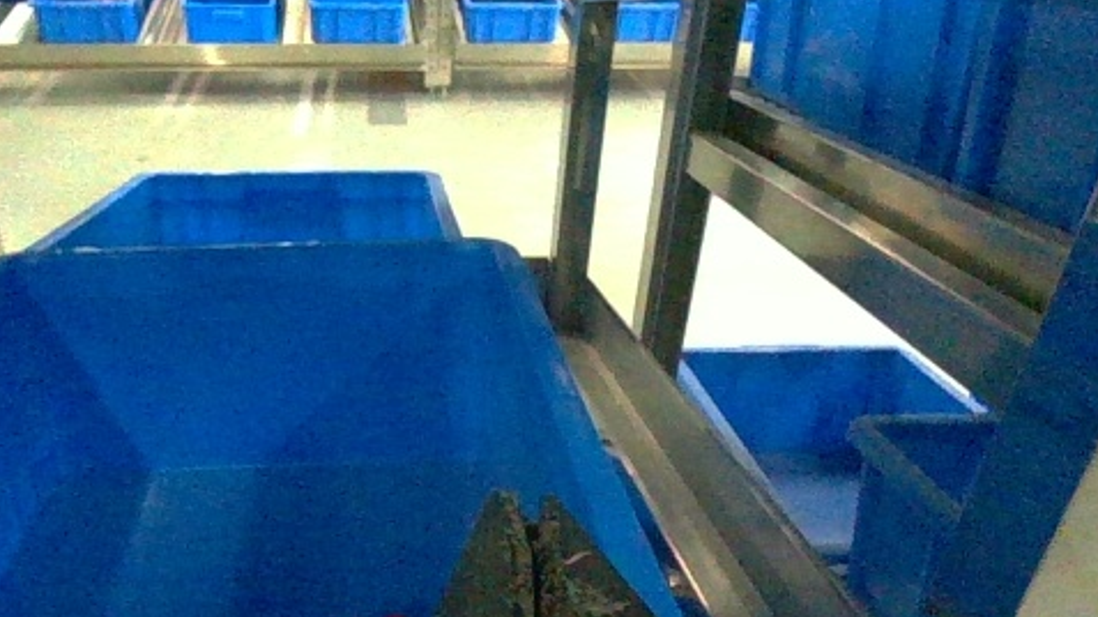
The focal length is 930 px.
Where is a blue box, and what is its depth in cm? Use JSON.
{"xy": [180, 208], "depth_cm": 102.9}
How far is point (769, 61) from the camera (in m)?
0.980
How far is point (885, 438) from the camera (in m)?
0.744
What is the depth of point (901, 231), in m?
0.633
